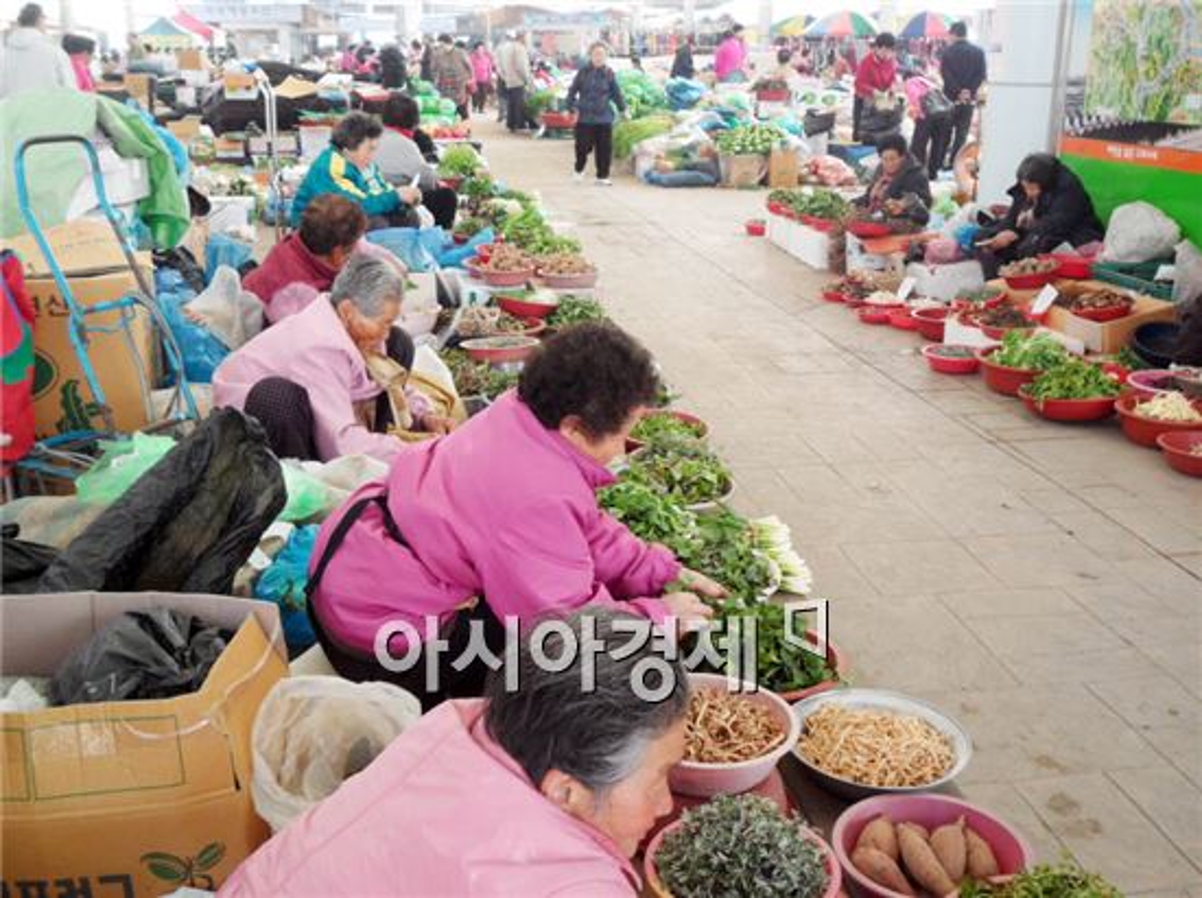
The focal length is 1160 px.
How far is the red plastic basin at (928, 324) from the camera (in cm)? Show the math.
Endpoints: (911, 313), (949, 313)
Physical span ≈ 26.7 cm
Span in the image = 949 - 911 = 38 px
Depth = focal length × physical span / span in the image = 1160 × 26.7 / 38 = 815.1 cm
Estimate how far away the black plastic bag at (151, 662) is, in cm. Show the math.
Endpoints: (49, 704), (232, 632)
Physical span ≈ 42.1 cm
Span in the image = √((232 - 49)² + (704 - 632)²) = 197 px
Depth = focal length × physical span / span in the image = 1160 × 42.1 / 197 = 247.9 cm
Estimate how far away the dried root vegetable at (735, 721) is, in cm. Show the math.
Endpoints: (687, 730), (785, 731)
Physical span ≈ 25.1 cm
Span in the image = √((785 - 687)² + (731 - 730)²) = 98 px
Depth = focal length × physical span / span in the image = 1160 × 25.1 / 98 = 297.1 cm
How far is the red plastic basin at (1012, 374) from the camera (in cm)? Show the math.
Endpoints: (979, 370), (1038, 370)
Physical span ≈ 35.3 cm
Span in the image = 1038 - 979 = 59 px
Depth = focal length × physical span / span in the image = 1160 × 35.3 / 59 = 694.0 cm
